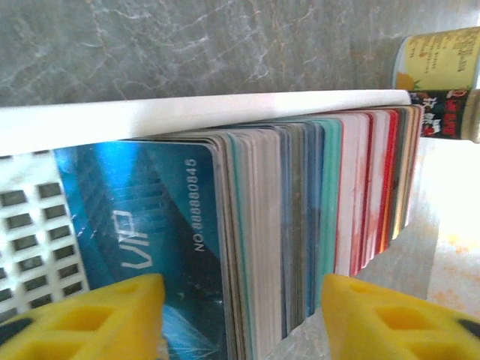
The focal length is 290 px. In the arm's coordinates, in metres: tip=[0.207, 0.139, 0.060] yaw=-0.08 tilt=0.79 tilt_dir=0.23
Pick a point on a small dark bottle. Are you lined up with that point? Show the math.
Small dark bottle: pixel (454, 112)
Going straight down, the gripper lands at: (244, 287)
Offset right in the image ≈ 0.194 m
Offset up in the image ≈ 0.053 m
Image right, in the arm's axes = (cos(yaw), sin(yaw)) = (cos(-0.08), sin(-0.08)) = (0.997, -0.080)
Image up, in the arm's axes = (-sin(yaw), cos(yaw)) = (0.080, 0.997)
Move = offset right × image right + offset up × image up = 0.194 × (0.997, -0.080) + 0.053 × (0.080, 0.997) = (0.198, 0.037) m
Goal = tip + move = (0.207, 0.139) + (0.198, 0.037) = (0.405, 0.176) m
Length of the move = √(0.198² + 0.037²) = 0.201 m
Lined up (within 0.02 m)? 0.201 ≥ 0.02, so no
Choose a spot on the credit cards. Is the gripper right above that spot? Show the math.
Credit cards: pixel (300, 195)
Going straight down, the gripper lands at: (244, 287)
Offset right in the image ≈ 0.028 m
Offset up in the image ≈ 0.025 m
Image right, in the arm's axes = (cos(yaw), sin(yaw)) = (cos(-0.08), sin(-0.08)) = (0.997, -0.080)
Image up, in the arm's axes = (-sin(yaw), cos(yaw)) = (0.080, 0.997)
Move = offset right × image right + offset up × image up = 0.028 × (0.997, -0.080) + 0.025 × (0.080, 0.997) = (0.030, 0.023) m
Goal = tip + move = (0.207, 0.139) + (0.030, 0.023) = (0.237, 0.162) m
Length of the move = √(0.030² + 0.023²) = 0.038 m
Lined up (within 0.02 m)? 0.038 ≥ 0.02, so no
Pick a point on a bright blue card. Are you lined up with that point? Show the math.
Bright blue card: pixel (143, 203)
Going straight down, the gripper lands at: (244, 287)
Offset right in the image ≈ -0.022 m
Offset up in the image ≈ 0.029 m
Image right, in the arm's axes = (cos(yaw), sin(yaw)) = (cos(-0.08), sin(-0.08)) = (0.997, -0.080)
Image up, in the arm's axes = (-sin(yaw), cos(yaw)) = (0.080, 0.997)
Move = offset right × image right + offset up × image up = -0.022 × (0.997, -0.080) + 0.029 × (0.080, 0.997) = (-0.020, 0.031) m
Goal = tip + move = (0.207, 0.139) + (-0.020, 0.031) = (0.187, 0.170) m
Length of the move = √((-0.020)² + 0.031²) = 0.037 m
Lined up (within 0.02 m)? 0.037 ≥ 0.02, so no
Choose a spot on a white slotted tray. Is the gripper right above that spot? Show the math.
White slotted tray: pixel (188, 112)
Going straight down, the gripper lands at: (244, 287)
Offset right in the image ≈ -0.012 m
Offset up in the image ≈ 0.054 m
Image right, in the arm's axes = (cos(yaw), sin(yaw)) = (cos(-0.08), sin(-0.08)) = (0.997, -0.080)
Image up, in the arm's axes = (-sin(yaw), cos(yaw)) = (0.080, 0.997)
Move = offset right × image right + offset up × image up = -0.012 × (0.997, -0.080) + 0.054 × (0.080, 0.997) = (-0.008, 0.055) m
Goal = tip + move = (0.207, 0.139) + (-0.008, 0.055) = (0.199, 0.194) m
Length of the move = √((-0.008)² + 0.055²) = 0.056 m
Lined up (within 0.02 m)? 0.056 ≥ 0.02, so no
